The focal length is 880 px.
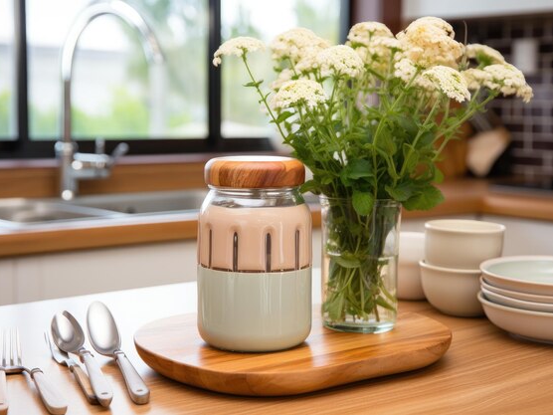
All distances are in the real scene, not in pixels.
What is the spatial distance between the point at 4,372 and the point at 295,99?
0.46 meters

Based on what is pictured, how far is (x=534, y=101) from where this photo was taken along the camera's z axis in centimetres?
360

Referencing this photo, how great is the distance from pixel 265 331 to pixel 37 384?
266 mm

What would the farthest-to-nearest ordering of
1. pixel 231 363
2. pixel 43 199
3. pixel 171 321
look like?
pixel 43 199, pixel 171 321, pixel 231 363

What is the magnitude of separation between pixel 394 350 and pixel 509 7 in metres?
2.36

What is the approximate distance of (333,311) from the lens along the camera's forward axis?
118 cm

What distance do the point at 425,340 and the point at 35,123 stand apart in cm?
217

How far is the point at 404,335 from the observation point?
1162 millimetres

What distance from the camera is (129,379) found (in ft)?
3.24

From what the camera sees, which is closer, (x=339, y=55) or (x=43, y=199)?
(x=339, y=55)

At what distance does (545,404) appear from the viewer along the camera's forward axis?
0.98m

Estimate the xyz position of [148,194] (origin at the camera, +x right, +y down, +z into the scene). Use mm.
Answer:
(-429, -43, 2960)

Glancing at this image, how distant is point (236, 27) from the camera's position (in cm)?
347

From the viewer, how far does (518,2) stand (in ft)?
10.2

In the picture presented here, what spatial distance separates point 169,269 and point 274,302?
130 cm

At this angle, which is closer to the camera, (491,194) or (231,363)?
(231,363)

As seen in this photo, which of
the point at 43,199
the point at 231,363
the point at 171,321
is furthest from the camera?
the point at 43,199

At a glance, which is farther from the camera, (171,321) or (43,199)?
(43,199)

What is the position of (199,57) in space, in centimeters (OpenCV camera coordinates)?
(-30, -58, 342)

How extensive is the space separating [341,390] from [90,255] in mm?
1293

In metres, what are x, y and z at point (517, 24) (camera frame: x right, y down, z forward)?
(0.98, -0.74, 3.58)

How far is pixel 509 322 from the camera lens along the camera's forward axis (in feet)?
4.01

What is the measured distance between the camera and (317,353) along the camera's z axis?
1070 mm
